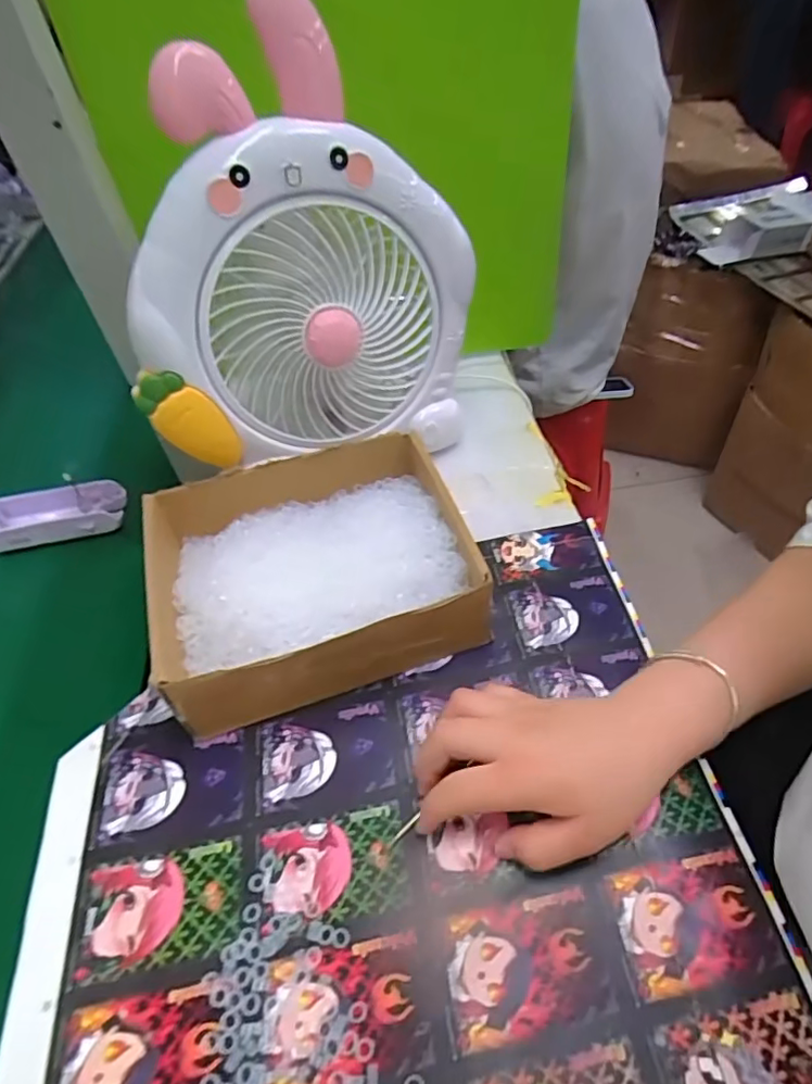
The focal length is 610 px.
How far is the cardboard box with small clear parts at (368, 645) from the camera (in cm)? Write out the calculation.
Edges: (148, 678), (488, 565)
Actual size: about 25.9 cm
Size in pixels = sqrt((488 - 148)^2 + (678 - 565)^2) = 358 px
Distance from the camera = focal length * actual size / size in pixels = 610 * 25.9 / 358 = 44.1 cm
